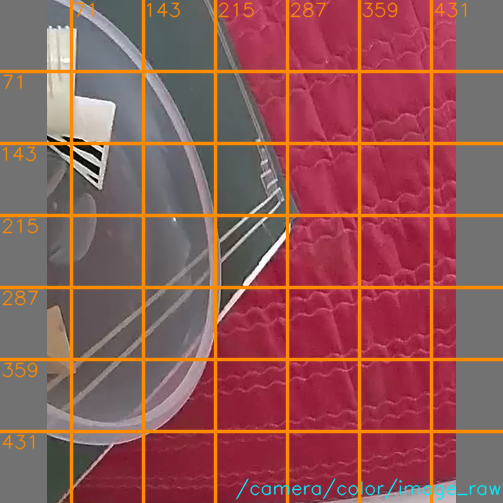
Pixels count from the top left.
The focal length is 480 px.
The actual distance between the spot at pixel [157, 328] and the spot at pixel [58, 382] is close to 91mm.
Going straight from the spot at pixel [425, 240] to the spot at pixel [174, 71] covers 405mm.
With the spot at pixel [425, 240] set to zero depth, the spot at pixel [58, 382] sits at -429mm.
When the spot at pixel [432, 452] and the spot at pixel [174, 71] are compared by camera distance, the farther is the spot at pixel [432, 452].
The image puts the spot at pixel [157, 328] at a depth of 285mm.
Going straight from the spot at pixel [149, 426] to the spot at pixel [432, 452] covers 665mm.
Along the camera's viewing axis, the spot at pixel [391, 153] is 610mm out.
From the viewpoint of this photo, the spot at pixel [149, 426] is 202mm away.
